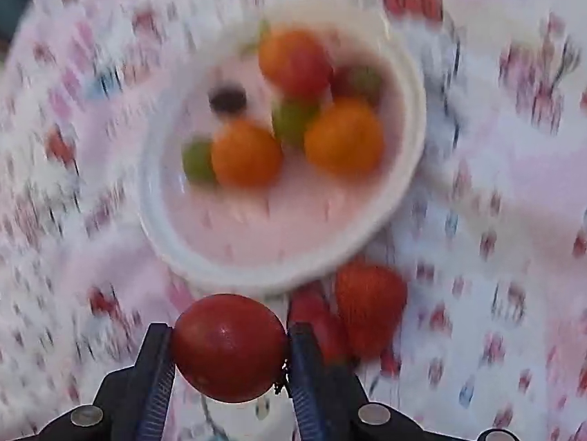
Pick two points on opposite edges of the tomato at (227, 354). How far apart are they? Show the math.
Real size ≈ 3.1 cm
Edges: (215, 400), (243, 296)
Apparent size = sqrt((243 - 215)^2 + (400 - 296)^2) = 108 px
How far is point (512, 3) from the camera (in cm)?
18.0
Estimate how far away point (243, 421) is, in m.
0.205
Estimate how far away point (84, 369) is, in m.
0.294
